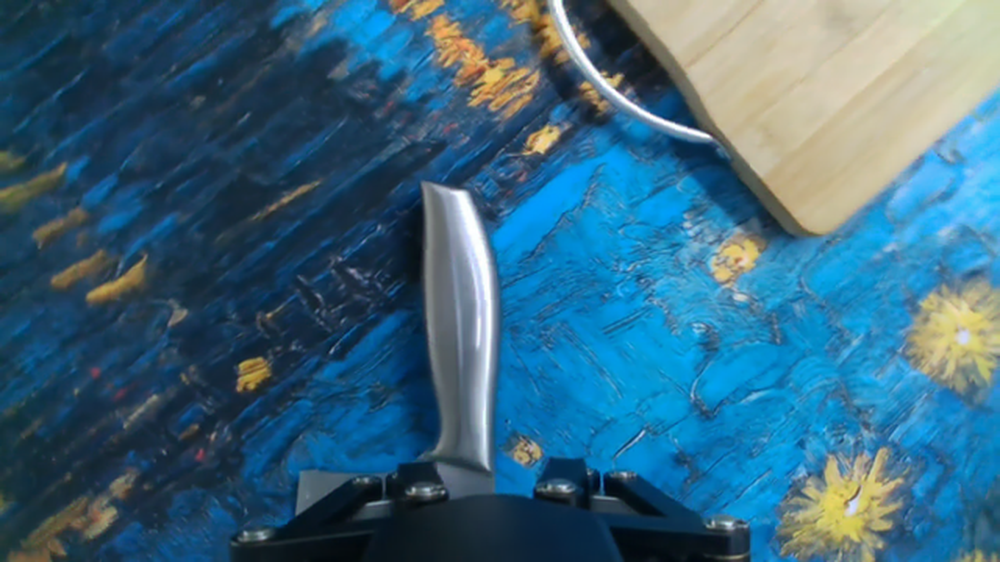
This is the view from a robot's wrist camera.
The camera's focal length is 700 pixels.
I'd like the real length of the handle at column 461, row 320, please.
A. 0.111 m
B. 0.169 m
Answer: A
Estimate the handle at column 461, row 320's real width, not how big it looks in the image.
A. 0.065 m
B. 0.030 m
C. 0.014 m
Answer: B
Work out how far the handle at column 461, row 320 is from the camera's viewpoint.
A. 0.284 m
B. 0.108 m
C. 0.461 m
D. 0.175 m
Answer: A
